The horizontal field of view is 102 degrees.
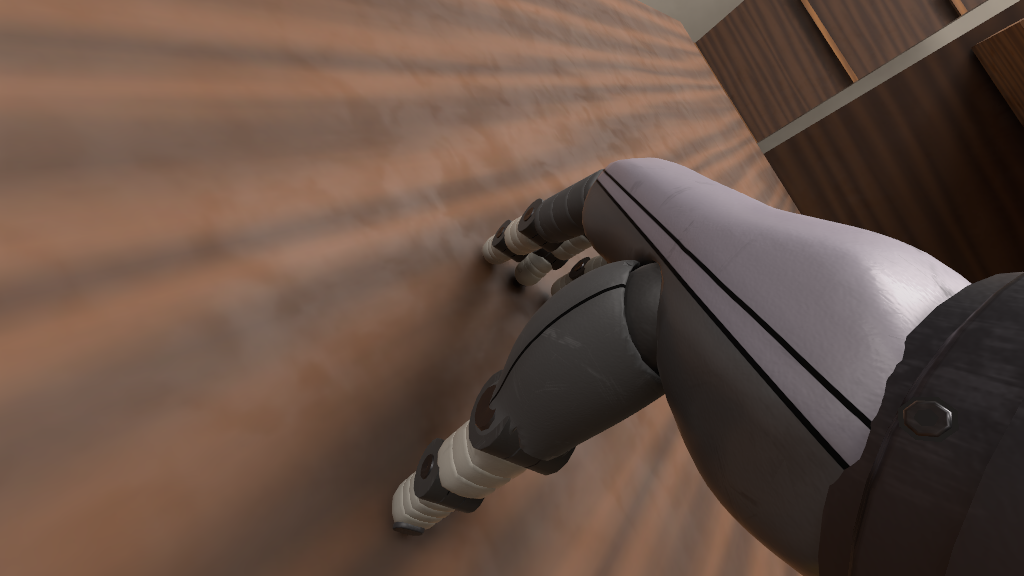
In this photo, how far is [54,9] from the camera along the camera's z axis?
0.131 meters

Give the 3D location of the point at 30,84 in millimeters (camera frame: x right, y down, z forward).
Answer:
(-139, -59, 120)

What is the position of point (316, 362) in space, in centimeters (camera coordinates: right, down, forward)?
(-6.5, 2.5, 13.8)

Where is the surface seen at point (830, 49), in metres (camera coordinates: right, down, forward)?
(1.631, -1.221, 2.126)

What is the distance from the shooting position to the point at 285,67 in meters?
0.178

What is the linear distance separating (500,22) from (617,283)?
0.321 m

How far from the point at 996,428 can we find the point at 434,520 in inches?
5.03

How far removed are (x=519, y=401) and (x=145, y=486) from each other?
95 mm

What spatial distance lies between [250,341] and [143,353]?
0.97 inches

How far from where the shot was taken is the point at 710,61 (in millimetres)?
2454

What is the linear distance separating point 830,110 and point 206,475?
11.620 feet

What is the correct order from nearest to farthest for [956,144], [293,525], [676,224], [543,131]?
[676,224] → [293,525] → [543,131] → [956,144]

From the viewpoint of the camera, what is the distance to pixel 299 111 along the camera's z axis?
0.173 metres

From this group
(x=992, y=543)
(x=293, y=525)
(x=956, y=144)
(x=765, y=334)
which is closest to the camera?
(x=992, y=543)

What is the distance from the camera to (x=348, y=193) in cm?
17.2

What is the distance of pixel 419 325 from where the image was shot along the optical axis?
0.552 ft

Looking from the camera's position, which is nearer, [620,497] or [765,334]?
[765,334]

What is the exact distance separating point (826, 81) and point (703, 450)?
2.882m

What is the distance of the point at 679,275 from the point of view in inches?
2.67

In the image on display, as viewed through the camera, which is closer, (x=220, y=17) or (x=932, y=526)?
(x=932, y=526)

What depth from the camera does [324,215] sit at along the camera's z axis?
6.35 inches

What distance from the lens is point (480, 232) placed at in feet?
0.699

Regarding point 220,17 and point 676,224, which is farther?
point 220,17
